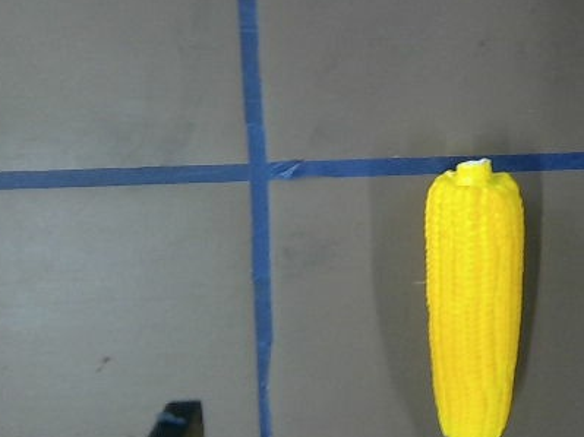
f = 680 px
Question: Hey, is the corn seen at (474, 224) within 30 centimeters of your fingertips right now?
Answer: Yes.

